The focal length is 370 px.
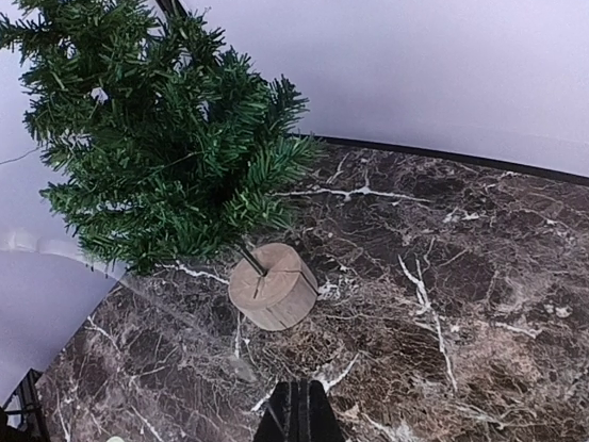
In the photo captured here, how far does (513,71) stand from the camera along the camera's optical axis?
0.340 m

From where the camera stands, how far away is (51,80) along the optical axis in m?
0.188

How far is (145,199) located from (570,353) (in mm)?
364

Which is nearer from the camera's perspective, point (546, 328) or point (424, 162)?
point (546, 328)

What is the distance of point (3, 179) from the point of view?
49.3 cm

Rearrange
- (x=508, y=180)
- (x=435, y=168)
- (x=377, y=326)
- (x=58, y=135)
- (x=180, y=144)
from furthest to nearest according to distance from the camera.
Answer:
(x=435, y=168) > (x=508, y=180) > (x=377, y=326) > (x=180, y=144) > (x=58, y=135)

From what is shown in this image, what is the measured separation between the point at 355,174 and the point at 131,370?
1.454ft

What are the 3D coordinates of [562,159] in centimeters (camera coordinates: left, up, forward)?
(-34.1, 7.6, 37.3)

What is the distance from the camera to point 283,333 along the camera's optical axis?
40.6 cm

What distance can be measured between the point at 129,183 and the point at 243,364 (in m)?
0.268

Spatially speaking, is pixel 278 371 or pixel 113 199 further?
pixel 278 371

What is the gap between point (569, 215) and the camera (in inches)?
12.89

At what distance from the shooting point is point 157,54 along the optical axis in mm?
210

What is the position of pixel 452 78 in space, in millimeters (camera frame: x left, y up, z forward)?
(-198, 178, 406)

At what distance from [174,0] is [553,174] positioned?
0.714 meters

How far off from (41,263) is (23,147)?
0.217m

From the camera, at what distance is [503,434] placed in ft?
0.765

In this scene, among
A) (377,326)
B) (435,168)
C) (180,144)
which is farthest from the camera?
(435,168)

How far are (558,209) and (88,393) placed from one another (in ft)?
2.287

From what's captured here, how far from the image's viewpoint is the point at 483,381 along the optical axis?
10.73 inches

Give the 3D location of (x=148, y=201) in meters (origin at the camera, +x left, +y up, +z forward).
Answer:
(0.092, 0.012, 0.218)

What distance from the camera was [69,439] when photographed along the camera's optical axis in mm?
416

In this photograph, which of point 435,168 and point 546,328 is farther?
point 435,168
